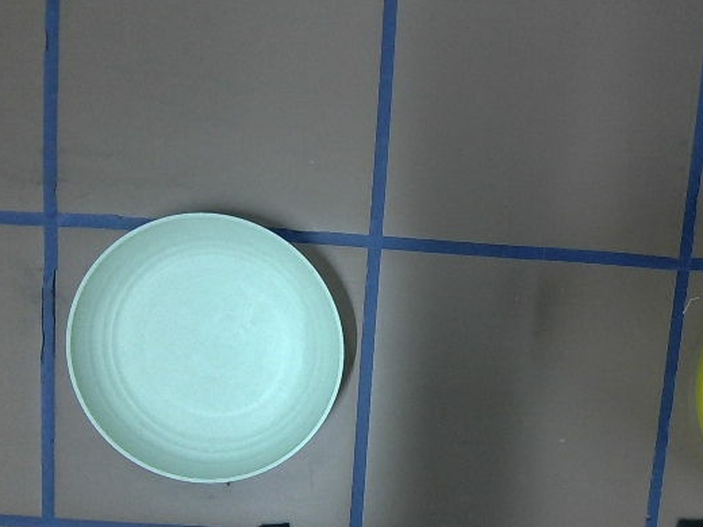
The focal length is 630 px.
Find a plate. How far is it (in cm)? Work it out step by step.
Position in the image: (206, 333)
Opposite edges: (66, 347), (342, 347)
Size in the image = 342 - 66 = 276 px
True size ≈ 20.1 cm
Depth = focal length · true size / size in the image = 630 · 20.1 / 276 = 45.9 cm
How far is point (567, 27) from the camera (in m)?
0.469
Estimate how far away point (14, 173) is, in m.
0.464
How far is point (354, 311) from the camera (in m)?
0.486
